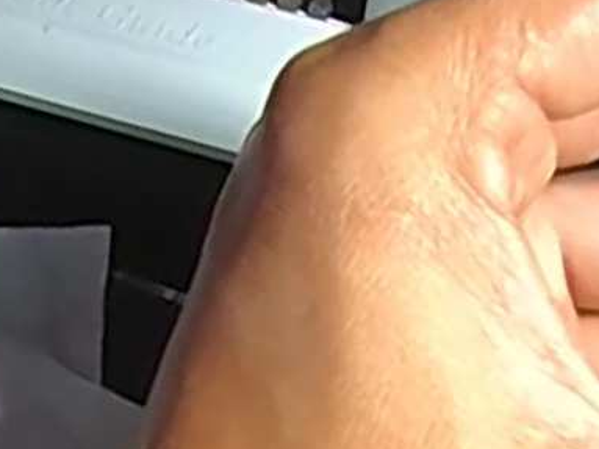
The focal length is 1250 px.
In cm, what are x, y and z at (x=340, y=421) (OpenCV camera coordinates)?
(0.4, 2.0, 12.7)

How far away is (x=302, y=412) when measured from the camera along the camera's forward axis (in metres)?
0.13

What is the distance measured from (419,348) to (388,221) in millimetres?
13

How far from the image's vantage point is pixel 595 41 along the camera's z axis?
13.9 cm

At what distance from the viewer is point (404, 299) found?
129mm

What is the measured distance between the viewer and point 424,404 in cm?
12.7

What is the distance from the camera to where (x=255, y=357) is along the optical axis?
0.13 m

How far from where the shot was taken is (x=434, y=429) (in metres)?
0.13

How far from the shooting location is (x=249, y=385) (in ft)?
0.43

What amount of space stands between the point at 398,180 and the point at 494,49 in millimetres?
19

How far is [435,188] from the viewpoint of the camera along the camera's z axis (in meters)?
0.13

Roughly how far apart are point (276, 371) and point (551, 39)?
0.154ft

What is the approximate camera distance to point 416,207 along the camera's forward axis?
0.430ft

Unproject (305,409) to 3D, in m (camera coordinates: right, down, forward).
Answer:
(0.001, 0.019, 0.129)

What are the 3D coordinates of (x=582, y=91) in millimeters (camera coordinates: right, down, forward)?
(32, -15, 141)
